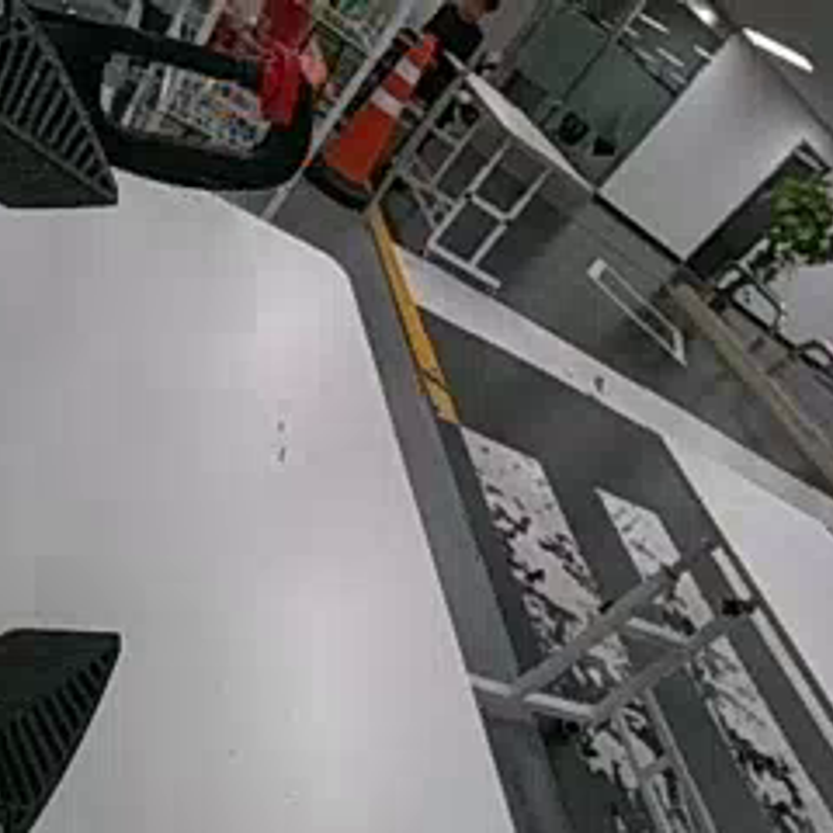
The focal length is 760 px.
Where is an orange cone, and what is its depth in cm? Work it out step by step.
Pixel: (352, 154)
Endpoints: (333, 193), (436, 49)
Span in the image = √((436 − 333)² + (193 − 49)²) = 177 px
Physical span ≈ 77.4 cm
Distance from the camera = focal length × physical span / span in the image = 760 × 77.4 / 177 = 332.3 cm
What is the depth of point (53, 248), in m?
0.63
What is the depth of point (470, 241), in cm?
435.3
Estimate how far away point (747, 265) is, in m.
7.13
